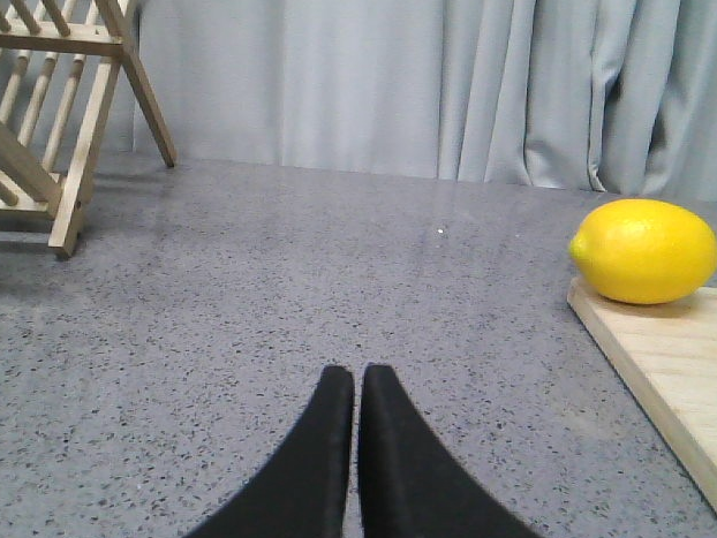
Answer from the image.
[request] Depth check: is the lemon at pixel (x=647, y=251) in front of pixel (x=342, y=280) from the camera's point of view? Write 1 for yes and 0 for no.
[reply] 1
